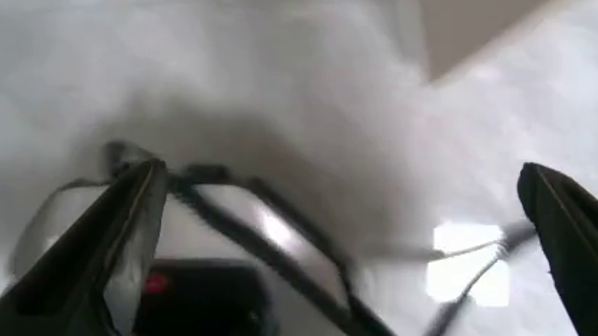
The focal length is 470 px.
the point at (462, 154) camera depth - 712 mm
camera depth of the point at (246, 230) - 524 mm
estimated 3D distance, the point at (187, 32) to the point at (246, 230) - 385 mm
